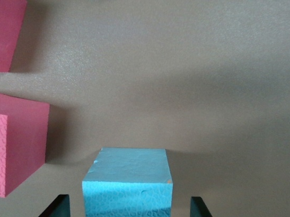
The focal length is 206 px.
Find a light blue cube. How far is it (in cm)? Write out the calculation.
Location: (128, 198)
Endpoints: (84, 201), (171, 201)
Size in the image = 171 − 84 = 87 px
True size ≈ 5.6 cm
Depth = focal length × true size ÷ size in the image = 206 × 5.6 ÷ 87 = 13.3 cm
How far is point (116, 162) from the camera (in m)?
0.160
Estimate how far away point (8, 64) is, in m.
0.170
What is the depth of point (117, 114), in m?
0.183
